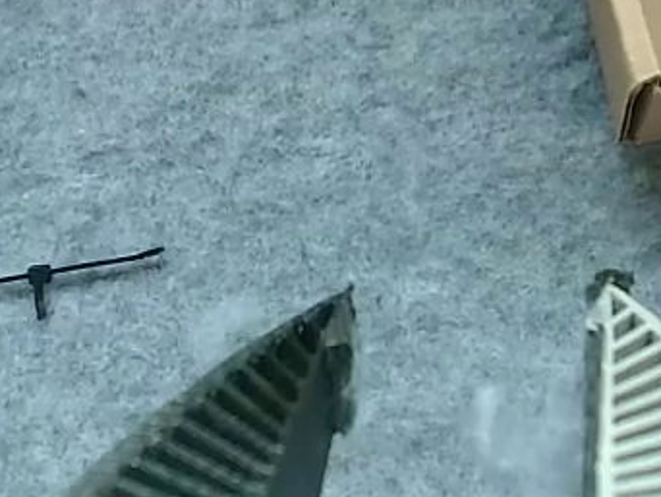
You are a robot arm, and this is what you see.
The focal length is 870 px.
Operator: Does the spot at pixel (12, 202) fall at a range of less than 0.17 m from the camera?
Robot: No.
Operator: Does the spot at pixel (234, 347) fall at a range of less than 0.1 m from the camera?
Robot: No.
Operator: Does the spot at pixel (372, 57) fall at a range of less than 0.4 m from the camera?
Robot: Yes.
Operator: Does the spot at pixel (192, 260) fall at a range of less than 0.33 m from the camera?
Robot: Yes.
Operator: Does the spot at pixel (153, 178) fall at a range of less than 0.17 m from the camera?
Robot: No.
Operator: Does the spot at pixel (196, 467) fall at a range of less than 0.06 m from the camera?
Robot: No.
